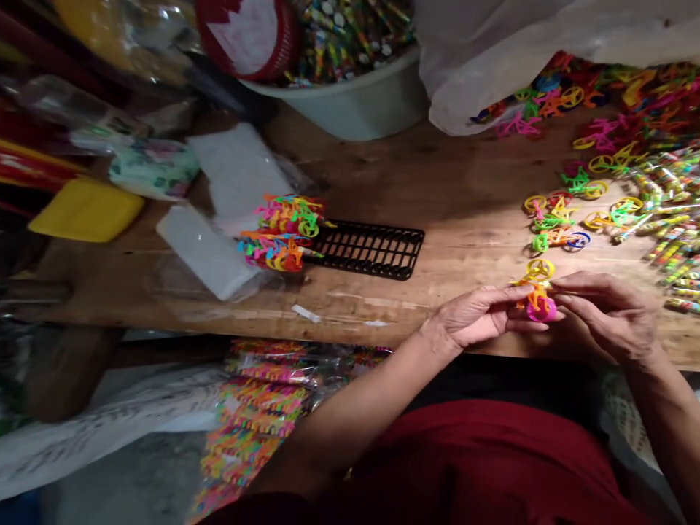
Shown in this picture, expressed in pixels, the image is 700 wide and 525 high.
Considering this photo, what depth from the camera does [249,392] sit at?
2.711ft

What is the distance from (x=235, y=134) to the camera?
0.583m

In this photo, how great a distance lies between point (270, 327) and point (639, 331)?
19.18 inches

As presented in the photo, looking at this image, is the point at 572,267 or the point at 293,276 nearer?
the point at 572,267

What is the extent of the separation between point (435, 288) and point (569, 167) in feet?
1.008

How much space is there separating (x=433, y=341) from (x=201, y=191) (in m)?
0.599

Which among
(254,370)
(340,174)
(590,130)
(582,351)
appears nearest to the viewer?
(582,351)

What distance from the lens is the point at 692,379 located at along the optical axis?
0.556 feet

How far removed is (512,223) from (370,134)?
1.077ft

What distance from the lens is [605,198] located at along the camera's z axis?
22.5cm

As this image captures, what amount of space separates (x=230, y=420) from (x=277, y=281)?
2.263 feet

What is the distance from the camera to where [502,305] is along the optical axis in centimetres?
22.2

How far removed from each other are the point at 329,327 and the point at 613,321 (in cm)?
36.6

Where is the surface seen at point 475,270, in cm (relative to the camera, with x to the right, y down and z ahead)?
(17.1, 1.5, 29.6)

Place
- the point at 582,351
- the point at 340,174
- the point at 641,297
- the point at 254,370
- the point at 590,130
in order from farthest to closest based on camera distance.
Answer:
1. the point at 254,370
2. the point at 340,174
3. the point at 590,130
4. the point at 582,351
5. the point at 641,297

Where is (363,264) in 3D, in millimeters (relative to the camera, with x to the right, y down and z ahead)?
(22, 5, 394)

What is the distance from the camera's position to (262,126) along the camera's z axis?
0.586 meters

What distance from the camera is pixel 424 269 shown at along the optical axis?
339 mm

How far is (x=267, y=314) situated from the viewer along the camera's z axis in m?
0.468

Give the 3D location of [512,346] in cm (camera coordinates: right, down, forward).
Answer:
(19.7, 14.3, 24.6)

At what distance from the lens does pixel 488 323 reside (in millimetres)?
220

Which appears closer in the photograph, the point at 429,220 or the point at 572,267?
the point at 572,267

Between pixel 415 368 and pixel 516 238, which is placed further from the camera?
pixel 516 238
